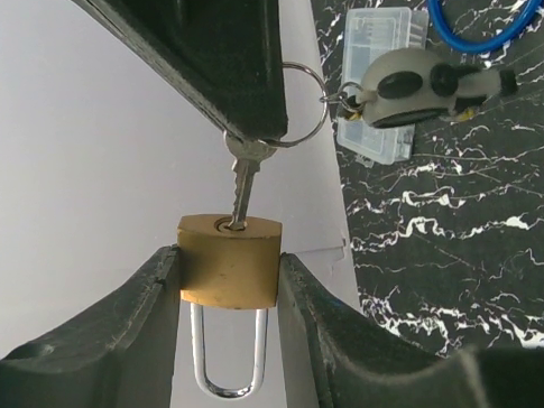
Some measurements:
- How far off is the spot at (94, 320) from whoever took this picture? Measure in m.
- roughly 0.089 m
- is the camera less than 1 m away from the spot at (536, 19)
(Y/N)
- Y
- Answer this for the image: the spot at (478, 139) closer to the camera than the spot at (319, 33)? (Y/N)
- Y
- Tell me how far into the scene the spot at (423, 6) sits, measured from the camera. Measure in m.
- roughly 0.630 m
